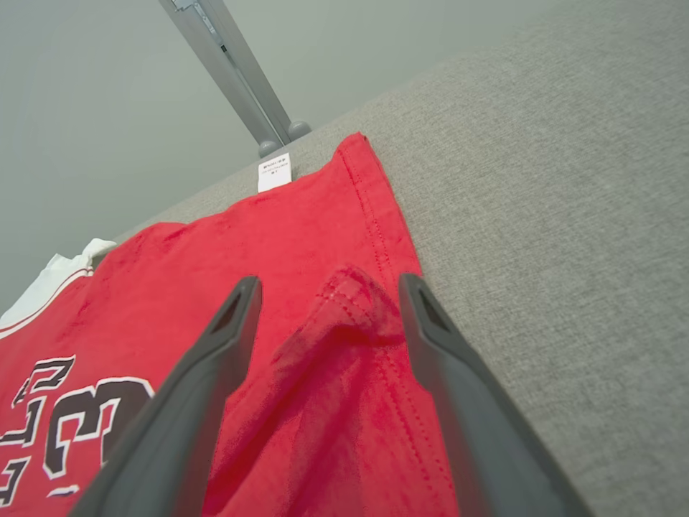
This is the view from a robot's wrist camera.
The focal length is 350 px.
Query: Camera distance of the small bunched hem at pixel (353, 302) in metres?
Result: approx. 0.142 metres
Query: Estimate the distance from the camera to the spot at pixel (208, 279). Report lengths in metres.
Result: approx. 0.197 metres
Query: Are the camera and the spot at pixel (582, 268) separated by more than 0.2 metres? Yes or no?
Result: no
